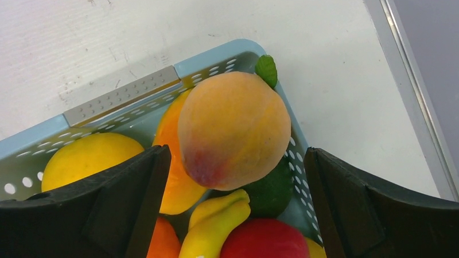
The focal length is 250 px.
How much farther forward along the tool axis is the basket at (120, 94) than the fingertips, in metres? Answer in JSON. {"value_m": 0.040}
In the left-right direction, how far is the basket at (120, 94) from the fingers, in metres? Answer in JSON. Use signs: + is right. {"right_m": -0.079}
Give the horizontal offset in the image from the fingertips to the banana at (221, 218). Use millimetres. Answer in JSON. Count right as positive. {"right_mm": -13}
